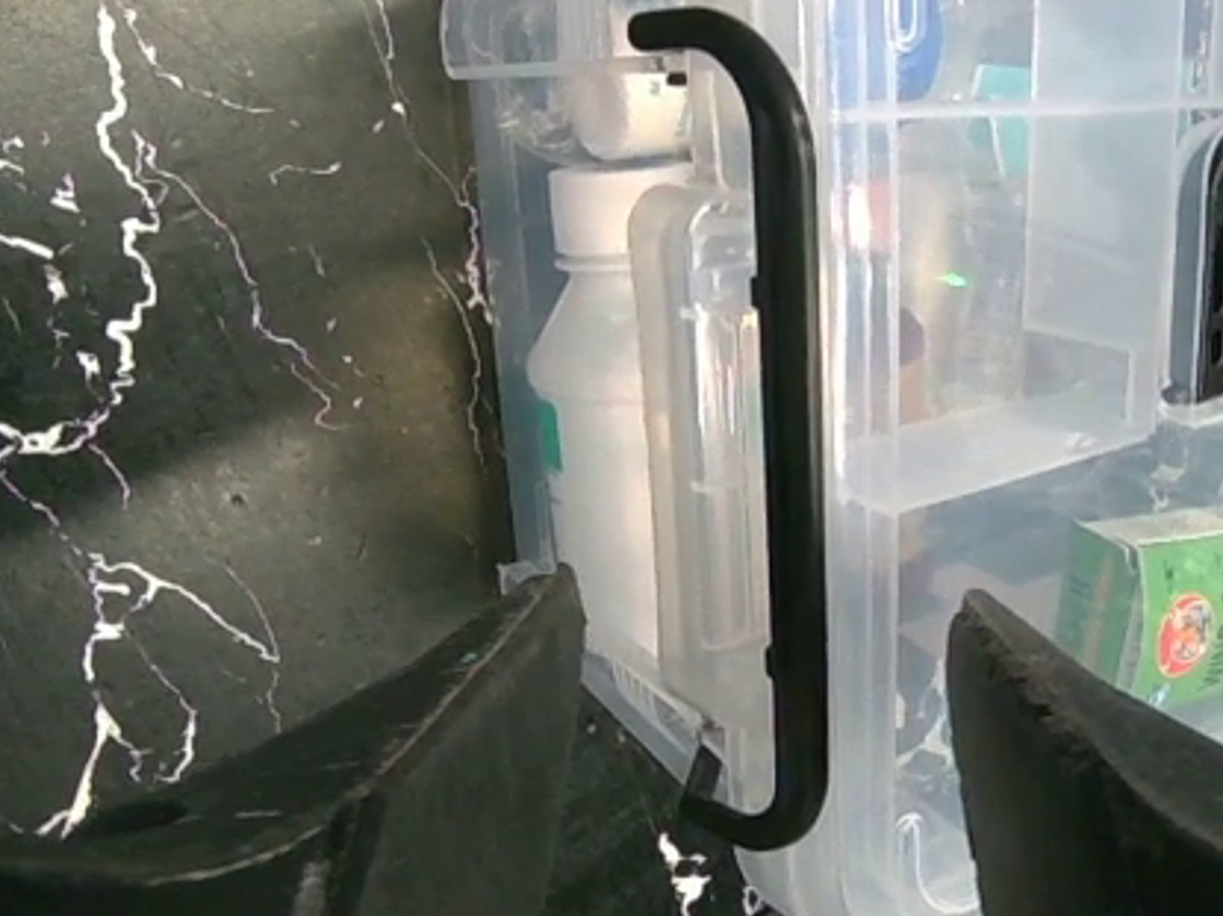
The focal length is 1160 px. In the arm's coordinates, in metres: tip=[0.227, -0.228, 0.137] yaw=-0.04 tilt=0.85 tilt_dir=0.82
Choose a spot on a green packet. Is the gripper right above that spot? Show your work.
Green packet: at (1189, 602)
Going straight down, the gripper lands at: (757, 608)
Offset right in the image ≈ 0.087 m
Offset up in the image ≈ -0.018 m
Image right, in the arm's axes = (cos(yaw), sin(yaw)) = (cos(-0.04), sin(-0.04)) = (0.999, -0.040)
Image up, in the arm's axes = (-sin(yaw), cos(yaw)) = (0.040, 0.999)
Move = offset right × image right + offset up × image up = 0.087 × (0.999, -0.040) + (-0.018) × (0.040, 0.999) = (0.086, -0.021) m
Goal = tip + move = (0.227, -0.228) + (0.086, -0.021) = (0.313, -0.249) m
Distance to move = √(0.086² + (-0.021)²) = 0.089 m
Lined up (within 0.02 m)? 0.089 ≥ 0.02, so no
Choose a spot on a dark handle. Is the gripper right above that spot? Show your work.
Dark handle: at (729, 42)
Going straight down, the gripper lands at: (757, 608)
Offset right in the image ≈ -0.008 m
Offset up in the image ≈ 0.069 m
Image right, in the arm's axes = (cos(yaw), sin(yaw)) = (cos(-0.04), sin(-0.04)) = (0.999, -0.040)
Image up, in the arm's axes = (-sin(yaw), cos(yaw)) = (0.040, 0.999)
Move = offset right × image right + offset up × image up = -0.008 × (0.999, -0.040) + 0.069 × (0.040, 0.999) = (-0.005, 0.069) m
Goal = tip + move = (0.227, -0.228) + (-0.005, 0.069) = (0.222, -0.159) m
Distance to move = √((-0.005)² + 0.069²) = 0.069 m
Lined up (within 0.02 m)? 0.069 ≥ 0.02, so no
